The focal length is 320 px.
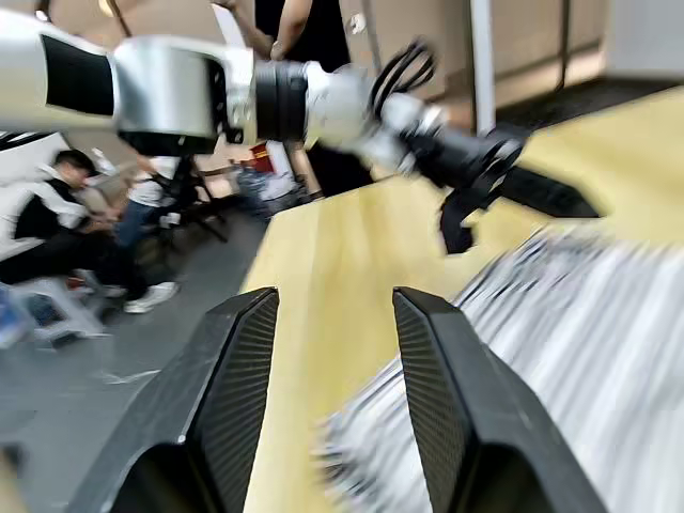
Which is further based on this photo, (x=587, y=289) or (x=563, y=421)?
(x=587, y=289)

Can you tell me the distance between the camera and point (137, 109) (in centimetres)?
23.2

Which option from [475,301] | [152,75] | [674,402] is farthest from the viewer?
[475,301]

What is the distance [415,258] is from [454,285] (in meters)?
0.07

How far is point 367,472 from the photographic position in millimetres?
202

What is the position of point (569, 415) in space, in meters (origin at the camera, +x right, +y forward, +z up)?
(0.134, 0.189, -0.081)

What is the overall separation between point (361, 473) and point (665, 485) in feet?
0.50

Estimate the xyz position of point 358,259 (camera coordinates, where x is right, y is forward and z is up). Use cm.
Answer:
(2.4, 42.3, 2.2)

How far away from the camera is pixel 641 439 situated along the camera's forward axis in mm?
169

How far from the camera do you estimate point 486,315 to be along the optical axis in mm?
274

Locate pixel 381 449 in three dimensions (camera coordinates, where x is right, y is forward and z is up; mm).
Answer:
(27, 211, -113)

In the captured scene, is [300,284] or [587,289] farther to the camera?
[300,284]

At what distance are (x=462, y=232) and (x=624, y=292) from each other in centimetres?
12.9

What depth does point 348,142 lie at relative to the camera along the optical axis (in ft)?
0.97

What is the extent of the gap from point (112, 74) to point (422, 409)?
0.29 meters

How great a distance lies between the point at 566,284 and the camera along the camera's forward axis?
0.896 ft

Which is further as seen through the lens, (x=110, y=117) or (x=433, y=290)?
(x=433, y=290)

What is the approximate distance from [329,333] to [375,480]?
143mm

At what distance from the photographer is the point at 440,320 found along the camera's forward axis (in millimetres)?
71

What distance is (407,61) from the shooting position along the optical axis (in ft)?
0.87

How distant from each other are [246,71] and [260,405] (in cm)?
26.7

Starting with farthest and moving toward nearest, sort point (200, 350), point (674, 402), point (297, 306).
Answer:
point (297, 306) > point (674, 402) > point (200, 350)

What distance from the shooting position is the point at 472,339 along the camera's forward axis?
0.07 meters
